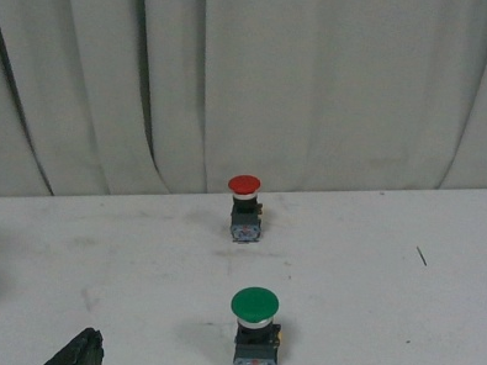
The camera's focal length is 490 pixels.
Q1. Find the true width of the round cap @ (255, 303).
A1. Roughly 3.8 cm

Q2. Give me the range from the camera to the round cap @ (255, 303).
A2. Roughly 39.6 cm

